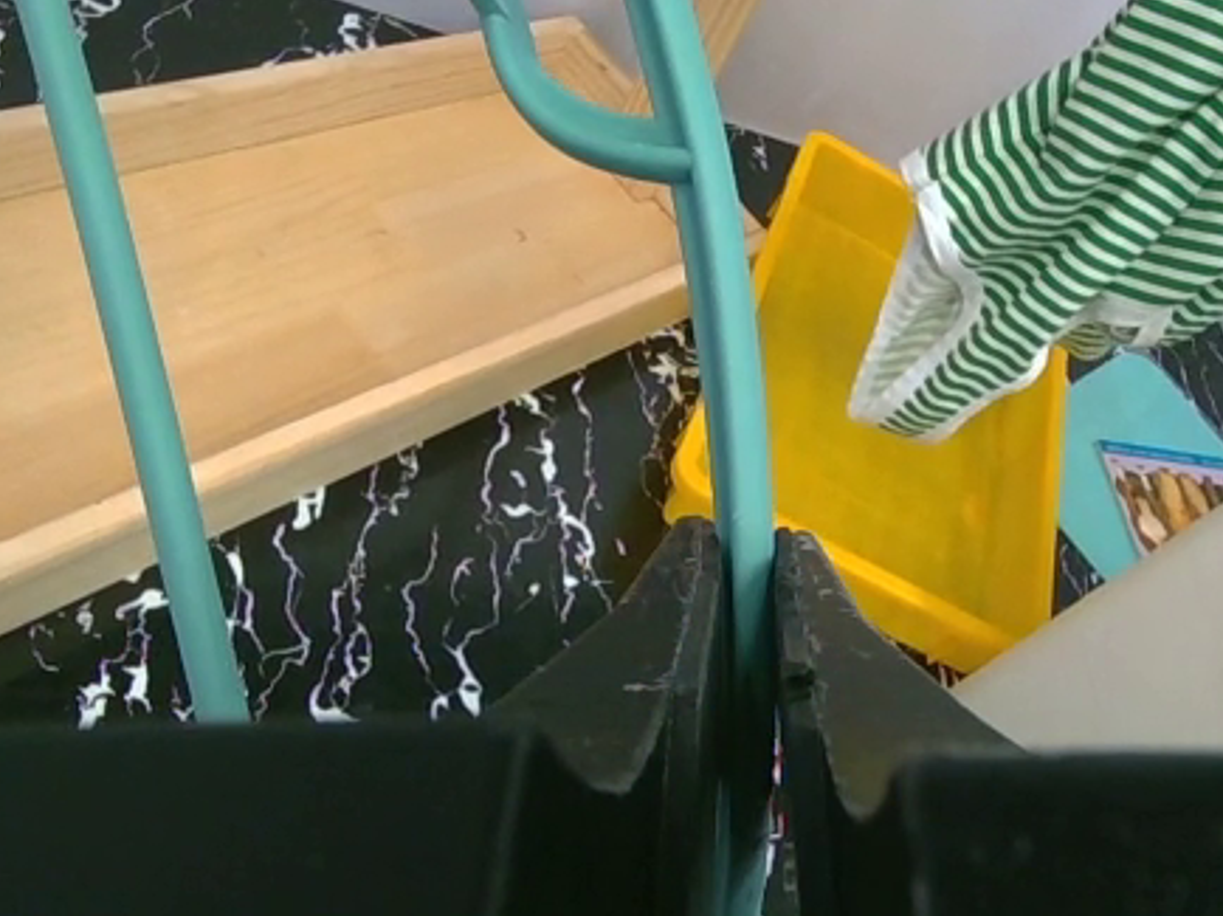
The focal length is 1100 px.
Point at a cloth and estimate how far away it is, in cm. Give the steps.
Location: (1114, 204)
Edges: (1015, 96), (1188, 333)
Span in the image = sqrt((1188 - 1015)^2 + (333 - 96)^2) = 293 px
Real span: about 14.1 cm
Distance from the camera = focal length * real span / span in the image = 1100 * 14.1 / 293 = 52.9 cm
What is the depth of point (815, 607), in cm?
11.2
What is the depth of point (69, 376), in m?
0.530
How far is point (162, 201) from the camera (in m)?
0.610
